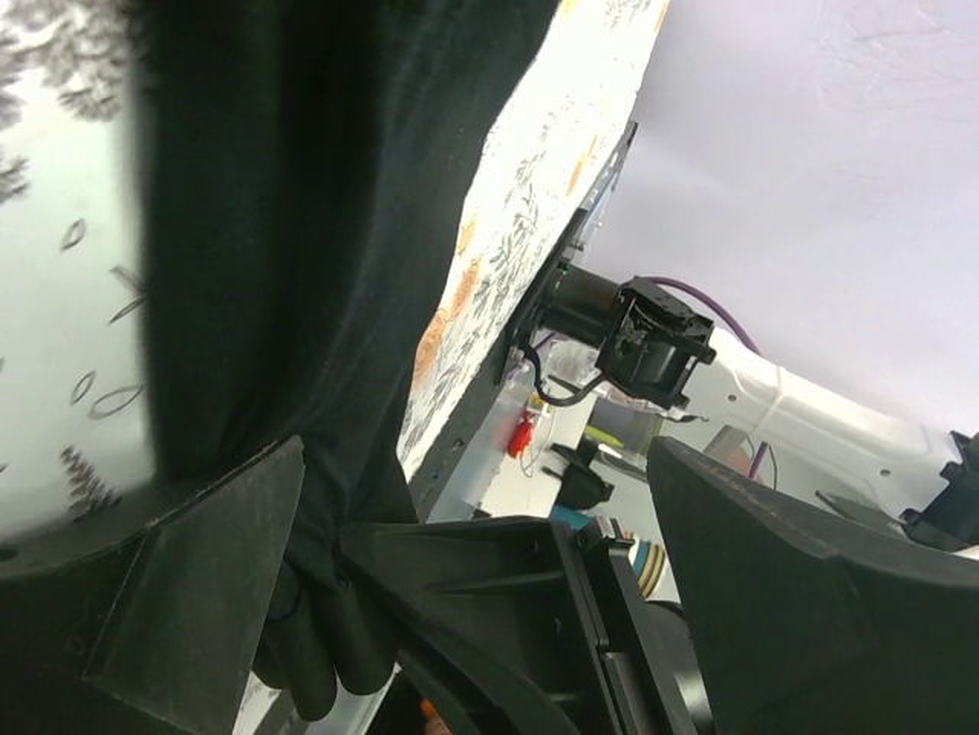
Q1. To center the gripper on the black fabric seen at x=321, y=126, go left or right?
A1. I'm going with left.

